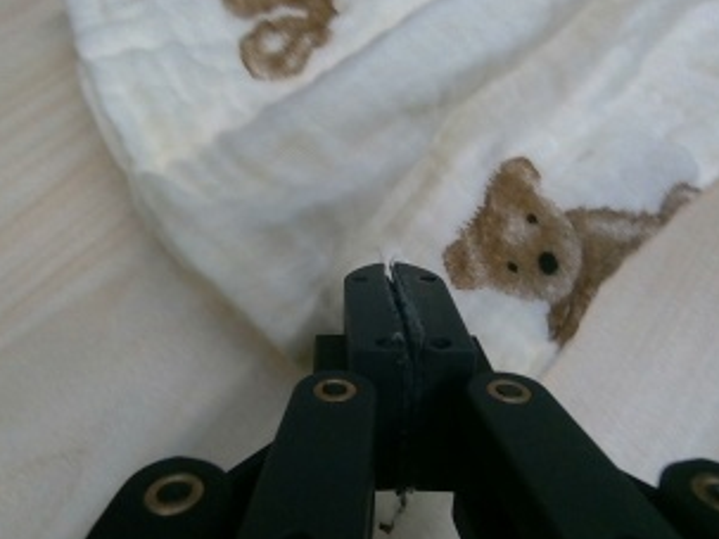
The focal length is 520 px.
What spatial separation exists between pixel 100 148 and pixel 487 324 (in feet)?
0.340

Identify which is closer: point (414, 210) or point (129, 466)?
point (129, 466)

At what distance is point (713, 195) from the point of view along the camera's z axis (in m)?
0.134

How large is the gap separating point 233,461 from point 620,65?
0.147 meters

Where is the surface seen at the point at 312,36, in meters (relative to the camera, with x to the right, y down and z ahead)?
(-0.013, -0.065, 0.144)

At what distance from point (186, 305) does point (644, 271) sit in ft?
0.354

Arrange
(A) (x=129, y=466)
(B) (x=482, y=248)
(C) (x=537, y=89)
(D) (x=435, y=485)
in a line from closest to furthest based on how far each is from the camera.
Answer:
(D) (x=435, y=485) < (A) (x=129, y=466) < (B) (x=482, y=248) < (C) (x=537, y=89)

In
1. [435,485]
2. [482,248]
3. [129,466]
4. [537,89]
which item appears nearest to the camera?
[435,485]

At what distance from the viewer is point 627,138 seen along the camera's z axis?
0.139m

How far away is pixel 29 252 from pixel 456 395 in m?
0.103

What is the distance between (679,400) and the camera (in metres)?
0.113

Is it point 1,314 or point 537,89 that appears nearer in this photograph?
point 1,314

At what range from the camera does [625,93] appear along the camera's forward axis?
0.145 m

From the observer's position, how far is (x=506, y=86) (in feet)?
0.472

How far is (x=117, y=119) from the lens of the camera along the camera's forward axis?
0.124m

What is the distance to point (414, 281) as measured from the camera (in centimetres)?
9.4

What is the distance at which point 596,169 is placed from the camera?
13.5 centimetres

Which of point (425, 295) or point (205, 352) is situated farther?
point (205, 352)

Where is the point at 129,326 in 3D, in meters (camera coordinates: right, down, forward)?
(-0.051, 0.013, 0.112)

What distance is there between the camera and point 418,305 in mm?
87

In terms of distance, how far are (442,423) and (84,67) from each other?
129mm

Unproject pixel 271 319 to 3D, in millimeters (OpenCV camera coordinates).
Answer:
(-18, 10, 107)
